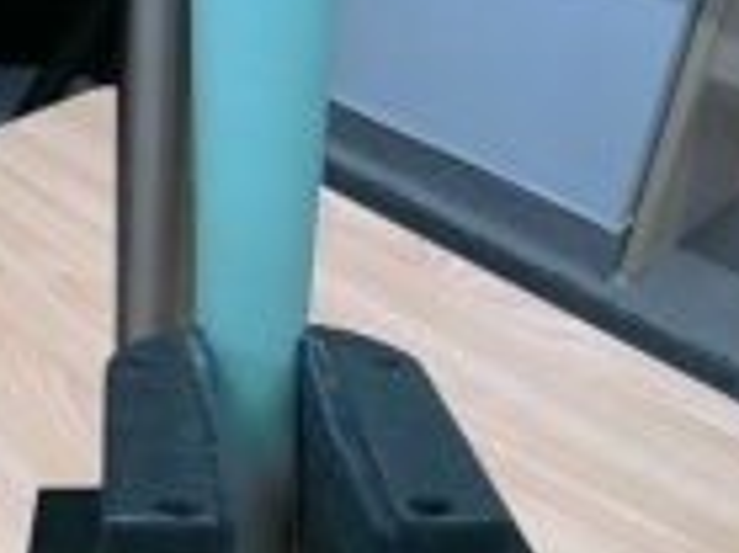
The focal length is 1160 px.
Looking through the camera, the spatula seen at [268, 55] is about 84mm away.
The pole seen at [156, 34] is at a depth of 193mm.
Looking through the camera, the spot at pixel [699, 194] is about 1849mm away.
Seen from the camera, the spot at pixel [18, 518] lies at a depth of 479mm.
